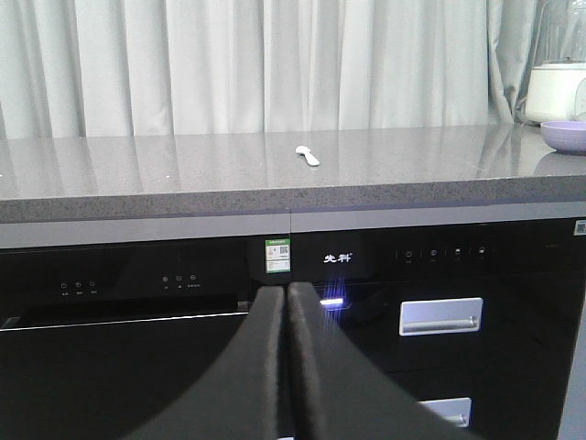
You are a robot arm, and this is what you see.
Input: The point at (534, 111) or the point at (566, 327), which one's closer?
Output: point at (566, 327)
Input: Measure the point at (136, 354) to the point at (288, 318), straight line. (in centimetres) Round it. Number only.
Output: 84
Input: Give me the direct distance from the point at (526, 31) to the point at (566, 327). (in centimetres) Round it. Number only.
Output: 89
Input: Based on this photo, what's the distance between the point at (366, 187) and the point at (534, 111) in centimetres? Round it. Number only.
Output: 83
